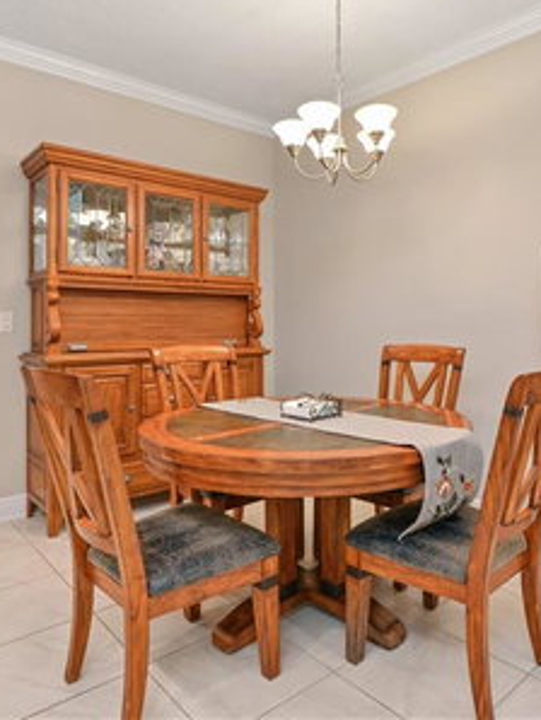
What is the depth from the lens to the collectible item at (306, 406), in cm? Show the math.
Opposite edges: (279, 408), (341, 408)
Actual size across the line of sight ≈ 26.6 cm
Size in the image = 341 − 279 = 62 px
Focal length ≈ 520 px
Depth = focal length × actual size ÷ size in the image = 520 × 26.6 ÷ 62 = 223.1 cm
